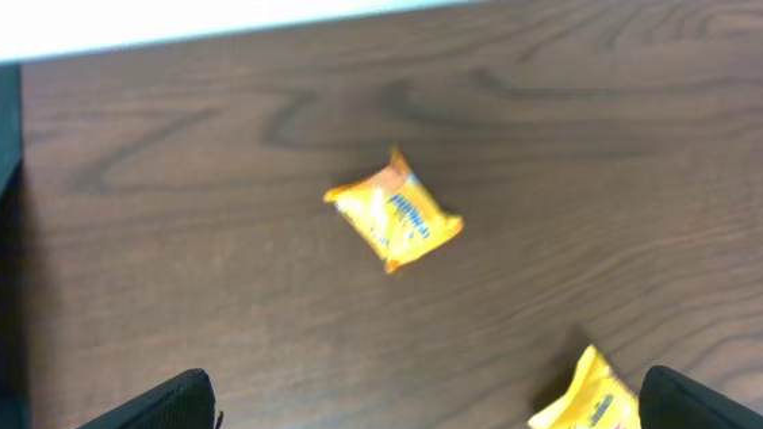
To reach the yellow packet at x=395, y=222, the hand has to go left.
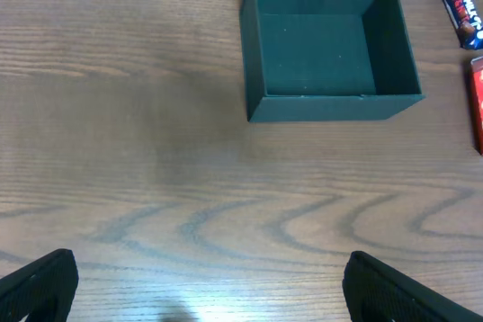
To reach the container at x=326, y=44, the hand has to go right.
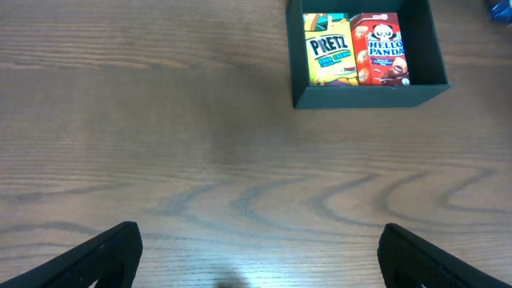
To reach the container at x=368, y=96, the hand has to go right.
